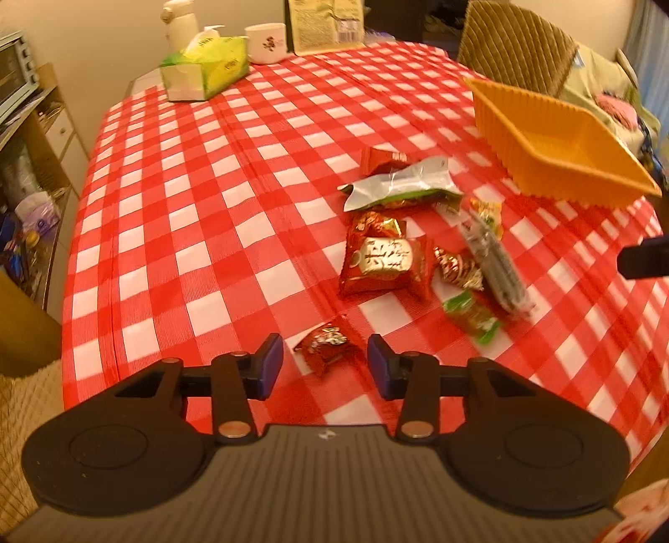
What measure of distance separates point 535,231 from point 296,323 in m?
0.239

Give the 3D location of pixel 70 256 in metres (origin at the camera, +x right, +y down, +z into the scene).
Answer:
(-0.259, -0.008, 0.239)

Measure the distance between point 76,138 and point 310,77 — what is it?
1164mm

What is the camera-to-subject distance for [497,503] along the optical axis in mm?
35

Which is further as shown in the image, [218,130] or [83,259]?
[218,130]

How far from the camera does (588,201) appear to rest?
0.282m

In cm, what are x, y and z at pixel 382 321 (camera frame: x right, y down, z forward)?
(3.7, 3.8, 20.3)

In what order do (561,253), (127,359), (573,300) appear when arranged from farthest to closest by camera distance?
(561,253) > (573,300) > (127,359)

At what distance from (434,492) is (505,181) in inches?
13.26

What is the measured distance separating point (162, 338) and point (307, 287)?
0.364 feet

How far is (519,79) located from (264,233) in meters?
1.055

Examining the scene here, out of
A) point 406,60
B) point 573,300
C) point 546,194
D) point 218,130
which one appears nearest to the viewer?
point 573,300

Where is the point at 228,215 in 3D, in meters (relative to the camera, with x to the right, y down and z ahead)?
(-0.086, -0.044, 0.266)

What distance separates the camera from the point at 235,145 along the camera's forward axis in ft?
1.102

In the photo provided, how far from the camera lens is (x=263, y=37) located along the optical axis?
486 millimetres

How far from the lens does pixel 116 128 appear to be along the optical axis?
410 millimetres

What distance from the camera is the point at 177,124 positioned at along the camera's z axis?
1.271ft

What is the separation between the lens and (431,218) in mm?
263

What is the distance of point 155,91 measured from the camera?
0.489m

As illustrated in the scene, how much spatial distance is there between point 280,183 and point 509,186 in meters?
0.243

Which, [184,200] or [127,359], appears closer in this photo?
[127,359]

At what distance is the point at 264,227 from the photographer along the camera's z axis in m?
0.253

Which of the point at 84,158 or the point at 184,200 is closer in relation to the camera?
the point at 184,200
